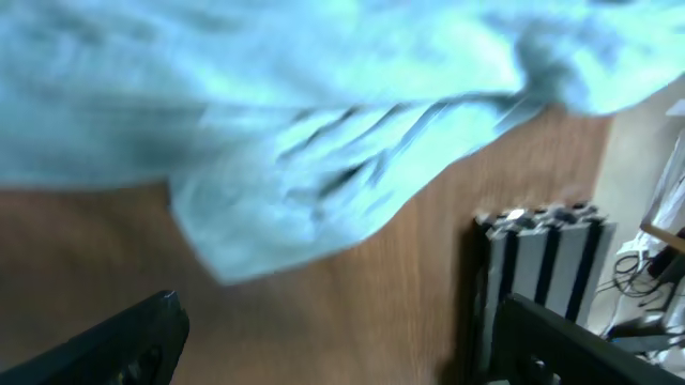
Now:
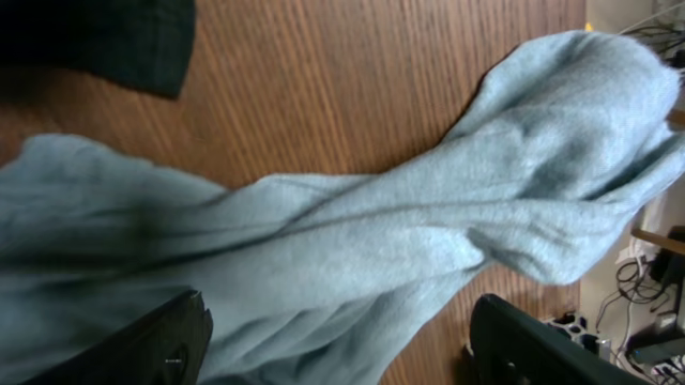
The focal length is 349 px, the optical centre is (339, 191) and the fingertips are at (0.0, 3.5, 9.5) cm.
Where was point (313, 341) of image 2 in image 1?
[350, 156]
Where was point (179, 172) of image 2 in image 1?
out of view
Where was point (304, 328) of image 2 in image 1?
[344, 136]
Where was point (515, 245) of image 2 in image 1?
[561, 54]
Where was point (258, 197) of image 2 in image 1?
out of view
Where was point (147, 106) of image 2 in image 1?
out of view
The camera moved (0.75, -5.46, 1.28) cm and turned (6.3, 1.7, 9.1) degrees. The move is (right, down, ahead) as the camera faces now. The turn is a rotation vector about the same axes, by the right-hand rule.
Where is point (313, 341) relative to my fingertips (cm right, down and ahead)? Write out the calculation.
In image 1: (350, 156)
Lens distortion: small
Without the rotation = (350, 156) rotated by (-6.3, -1.7, -9.1) degrees = (337, 194)
Shift in y = 194 - 341 = -147 px
Pixels from centre = 194 - 191 = 3 px
Depth = (focal length * move down - pixels from centre * move ahead) / shift = (349 * (-5.46) - 3 * 1.28) / (-147) = (-1905.54 - 3.84) / (-147) = -1909.38 / (-147) = 13.0 cm
Right of the camera = (x - centre x) * depth / focal length = (313 - 339) * 13.0 / 349 = -1.0 cm
Down from the camera = (y - centre y) * depth / focal length = (341 - 191) * 13.0 / 349 = 5.6 cm
Offset = (right, down, depth) - fingertips = (-1.0, 5.6, 13.0) - (0.0, 3.5, 9.5) = (-1.0, 2.1, 3.5) cm
Between the fingers? no
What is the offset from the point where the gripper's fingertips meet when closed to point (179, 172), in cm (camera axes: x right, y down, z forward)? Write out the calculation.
In image 1: out of view, so can't triangulate
Depth by eye ~ 11.0 cm
Right of the camera = (x - centre x) * depth / focal length = (179 - 339) * 11.0 / 349 = -5.0 cm
Down from the camera = (y - centre y) * depth / focal length = (172 - 191) * 11.0 / 349 = -0.6 cm
Offset = (right, down, depth) - fingertips = (-5.0, -0.6, 11.0) - (0.0, 3.5, 9.5) = (-5.0, -4.1, 1.5) cm
Between the fingers? no
